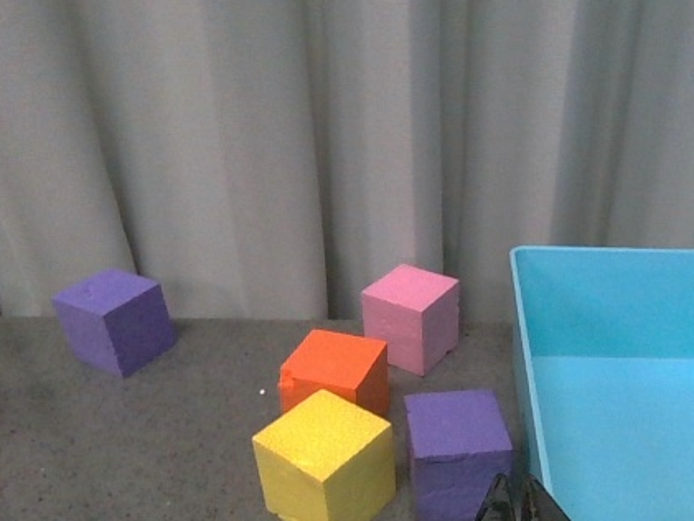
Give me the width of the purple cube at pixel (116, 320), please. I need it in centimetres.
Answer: 8.6 centimetres
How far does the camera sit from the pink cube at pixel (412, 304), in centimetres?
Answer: 53.0 centimetres
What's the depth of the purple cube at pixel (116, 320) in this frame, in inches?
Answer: 20.5 inches
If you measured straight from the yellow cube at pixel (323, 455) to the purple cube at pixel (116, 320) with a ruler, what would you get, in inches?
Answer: 10.2 inches
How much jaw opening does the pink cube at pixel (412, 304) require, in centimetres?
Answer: 8.2 centimetres
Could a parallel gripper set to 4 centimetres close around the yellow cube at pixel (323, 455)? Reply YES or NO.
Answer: NO
